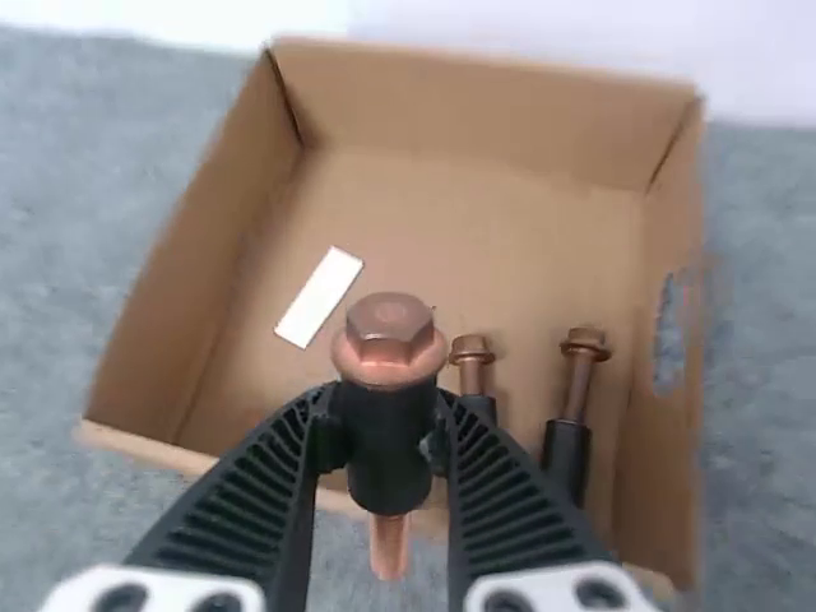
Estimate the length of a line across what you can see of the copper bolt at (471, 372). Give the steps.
True span ≈ 2.5 cm
Edge pixels: (471, 334), (471, 394)
Apparent span = 394 - 334 = 60 px
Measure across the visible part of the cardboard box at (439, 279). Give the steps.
True span ≈ 19.8 cm
Edge pixels: (173, 217), (700, 340)
Apparent span = √((700 - 173)² + (340 - 217)²) = 541 px
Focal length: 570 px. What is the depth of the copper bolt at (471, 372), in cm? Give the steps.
Distance = focal length × true span / apparent span = 570 × 2.5 / 60 = 23.8 cm
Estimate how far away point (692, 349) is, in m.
0.195
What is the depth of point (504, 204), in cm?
29.3
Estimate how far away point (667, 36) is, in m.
0.287
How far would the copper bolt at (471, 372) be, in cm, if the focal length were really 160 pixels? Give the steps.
Distance = focal length × true span / apparent span = 160 × 2.5 / 60 = 6.7 cm
